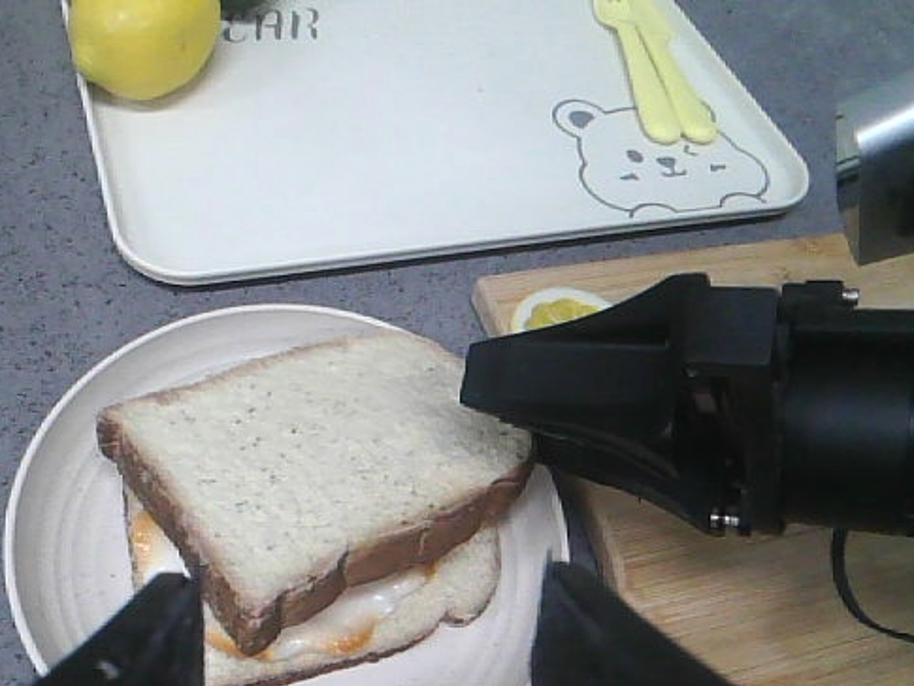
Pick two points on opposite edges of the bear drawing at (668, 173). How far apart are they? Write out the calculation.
Physical size ≈ 10.3 cm
Edge pixels: (577, 147), (760, 199)
Apparent size = √((760 − 577)² + (199 − 147)²) = 190 px
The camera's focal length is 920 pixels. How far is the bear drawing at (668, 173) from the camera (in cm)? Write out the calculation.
Distance from the camera = focal length × physical size / apparent size = 920 × 10.3 / 190 = 49.9 cm
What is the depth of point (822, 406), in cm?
23.9
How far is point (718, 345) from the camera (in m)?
0.226
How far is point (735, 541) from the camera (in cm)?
36.3
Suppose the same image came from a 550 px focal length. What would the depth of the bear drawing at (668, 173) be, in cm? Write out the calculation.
Distance from the camera = focal length × physical size / apparent size = 550 × 10.3 / 190 = 29.8 cm
